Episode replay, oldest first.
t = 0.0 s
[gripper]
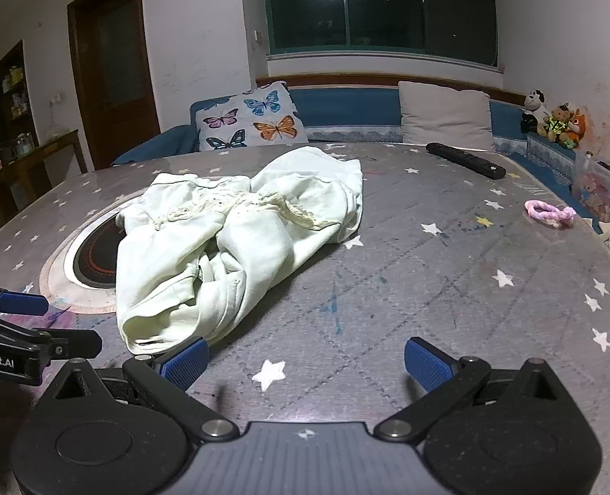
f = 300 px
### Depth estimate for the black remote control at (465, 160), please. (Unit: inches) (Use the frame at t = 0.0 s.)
The depth is 18.1 inches.

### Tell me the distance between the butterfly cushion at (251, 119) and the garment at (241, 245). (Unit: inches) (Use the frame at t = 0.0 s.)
The distance is about 63.2 inches.

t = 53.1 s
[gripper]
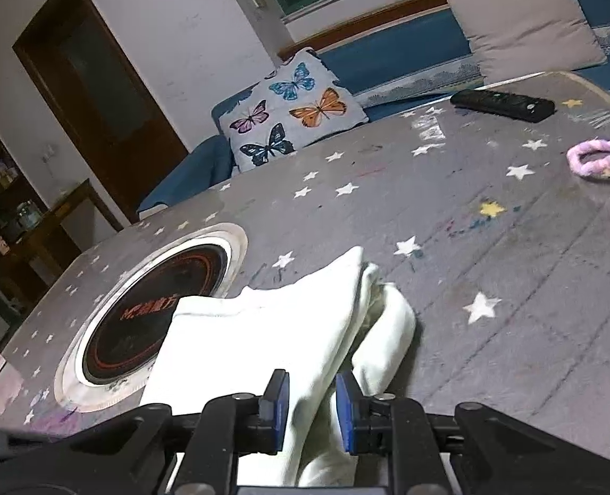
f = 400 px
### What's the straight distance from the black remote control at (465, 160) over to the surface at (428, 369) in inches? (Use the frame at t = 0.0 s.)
They're about 18.5 inches apart.

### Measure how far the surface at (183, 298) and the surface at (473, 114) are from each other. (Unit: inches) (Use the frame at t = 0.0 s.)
Roughly 75.3 inches in a straight line.

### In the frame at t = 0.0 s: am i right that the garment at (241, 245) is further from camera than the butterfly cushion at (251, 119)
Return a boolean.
false

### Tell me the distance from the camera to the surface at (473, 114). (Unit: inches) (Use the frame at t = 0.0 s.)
59.2 inches.

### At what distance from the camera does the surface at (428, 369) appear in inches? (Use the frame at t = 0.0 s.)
About 4.1 inches.

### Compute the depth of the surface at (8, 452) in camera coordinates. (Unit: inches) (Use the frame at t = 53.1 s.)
It's 5.3 inches away.

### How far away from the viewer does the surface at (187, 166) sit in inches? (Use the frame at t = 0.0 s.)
22.1 inches, roughly.

